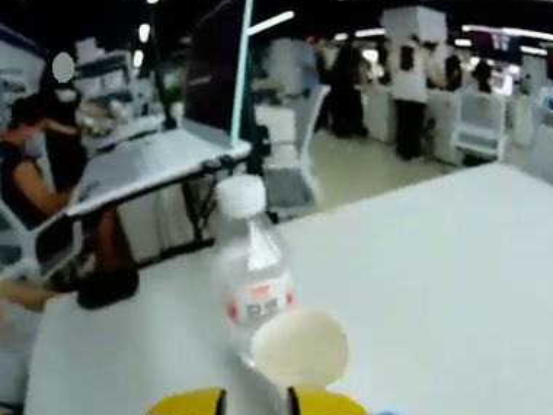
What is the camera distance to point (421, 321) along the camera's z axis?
294mm

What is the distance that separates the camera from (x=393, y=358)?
0.836ft

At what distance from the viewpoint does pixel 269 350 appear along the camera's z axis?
0.631 feet

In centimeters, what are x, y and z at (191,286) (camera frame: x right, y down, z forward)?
(-11.2, 10.3, 38.8)

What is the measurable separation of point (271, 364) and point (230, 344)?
12.8 cm

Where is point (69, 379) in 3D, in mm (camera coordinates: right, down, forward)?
(-225, 182, 241)

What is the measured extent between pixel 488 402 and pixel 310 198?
1.319 meters

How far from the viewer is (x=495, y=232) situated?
44.0 cm

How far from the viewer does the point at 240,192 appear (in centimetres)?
19.9

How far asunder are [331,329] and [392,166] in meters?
3.170

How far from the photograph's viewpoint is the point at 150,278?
0.411m

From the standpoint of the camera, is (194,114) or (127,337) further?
(194,114)

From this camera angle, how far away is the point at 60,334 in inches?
12.04

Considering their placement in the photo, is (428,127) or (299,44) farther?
(299,44)

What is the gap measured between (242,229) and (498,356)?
0.285 metres

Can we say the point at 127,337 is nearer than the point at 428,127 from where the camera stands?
Yes

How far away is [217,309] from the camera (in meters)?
0.343

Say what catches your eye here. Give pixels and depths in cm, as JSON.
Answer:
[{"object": "table", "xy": [437, 302], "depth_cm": 31.7}, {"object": "bottle", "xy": [251, 284], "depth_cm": 20.9}]
